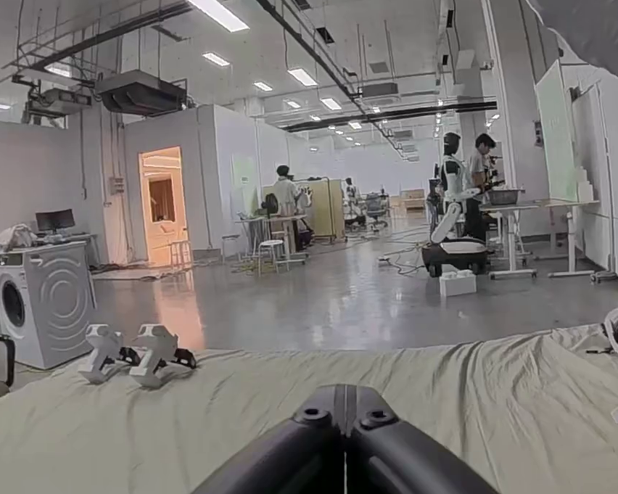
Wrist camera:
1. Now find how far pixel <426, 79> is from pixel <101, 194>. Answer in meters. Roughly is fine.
I get 6.9 metres.
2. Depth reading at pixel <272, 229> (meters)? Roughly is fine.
Roughly 6.9 metres from the viewpoint.
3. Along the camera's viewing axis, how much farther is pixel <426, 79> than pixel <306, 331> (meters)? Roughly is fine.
I'd say 4.4 metres.
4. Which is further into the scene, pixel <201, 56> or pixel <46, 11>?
My answer is pixel <201, 56>.
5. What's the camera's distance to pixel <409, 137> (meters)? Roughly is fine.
It's 7.6 metres away.
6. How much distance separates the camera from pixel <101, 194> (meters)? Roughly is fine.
That's 7.6 metres.
